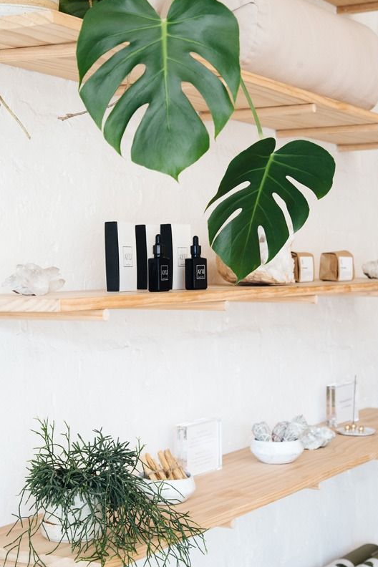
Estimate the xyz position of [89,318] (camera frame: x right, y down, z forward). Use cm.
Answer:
(-16, 6, 140)

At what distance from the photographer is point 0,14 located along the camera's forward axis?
133 cm

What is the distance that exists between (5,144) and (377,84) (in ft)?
3.91

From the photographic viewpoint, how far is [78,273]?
5.78 feet

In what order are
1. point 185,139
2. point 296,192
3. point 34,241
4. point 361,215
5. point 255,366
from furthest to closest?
point 361,215
point 255,366
point 34,241
point 296,192
point 185,139

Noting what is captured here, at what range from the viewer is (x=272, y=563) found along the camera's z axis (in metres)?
2.42

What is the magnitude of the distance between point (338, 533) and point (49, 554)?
4.97ft

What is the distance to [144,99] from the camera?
1080mm

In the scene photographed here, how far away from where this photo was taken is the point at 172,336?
2.05 metres

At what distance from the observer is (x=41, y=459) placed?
1.63 meters

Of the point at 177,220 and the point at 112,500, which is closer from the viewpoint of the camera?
the point at 112,500

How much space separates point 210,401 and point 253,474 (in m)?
0.22

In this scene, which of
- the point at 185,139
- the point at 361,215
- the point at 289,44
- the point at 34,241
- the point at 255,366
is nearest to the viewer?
the point at 185,139

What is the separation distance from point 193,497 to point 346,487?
1099 mm

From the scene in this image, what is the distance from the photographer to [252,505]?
71.0 inches

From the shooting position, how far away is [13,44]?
142cm

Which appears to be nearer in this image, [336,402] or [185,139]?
[185,139]

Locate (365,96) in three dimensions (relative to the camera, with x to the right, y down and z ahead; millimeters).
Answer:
(465, -493, 2353)

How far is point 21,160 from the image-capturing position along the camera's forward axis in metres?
1.63

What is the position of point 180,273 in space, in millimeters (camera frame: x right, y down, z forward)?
(-17, -21, 1823)

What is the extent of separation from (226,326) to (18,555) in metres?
0.94

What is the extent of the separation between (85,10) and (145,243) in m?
0.49
